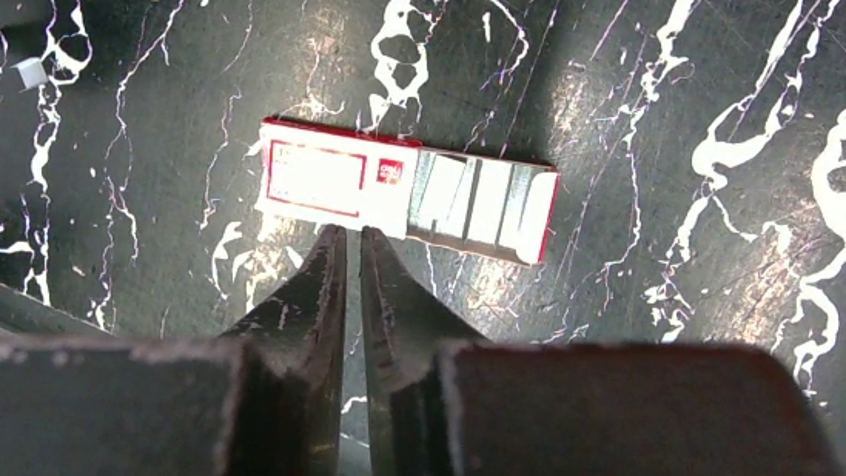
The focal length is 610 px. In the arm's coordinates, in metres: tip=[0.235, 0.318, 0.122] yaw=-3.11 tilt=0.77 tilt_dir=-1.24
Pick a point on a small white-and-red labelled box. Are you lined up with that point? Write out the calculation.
Small white-and-red labelled box: pixel (464, 202)
Spot straight below the gripper: (427, 179)
Error right in the picture ~ 0.015 m
Error up in the picture ~ -0.009 m
Picture right, in the arm's axes = (cos(yaw), sin(yaw)) = (cos(-3.11), sin(-3.11)) = (-1.000, -0.032)
Picture up, in the arm's axes = (-sin(yaw), cos(yaw)) = (0.032, -1.000)
Move = error right * picture right + error up * picture up = 0.015 * (-1.000, -0.032) + (-0.009) * (0.032, -1.000) = (-0.015, 0.009) m
Target = tip + move = (0.235, 0.318) + (-0.015, 0.009) = (0.220, 0.327) m
Length of the move = sqrt((-0.015)**2 + 0.009**2) = 0.017 m
Lined up (within 0.02 m)? 0.017 < 0.02, so yes
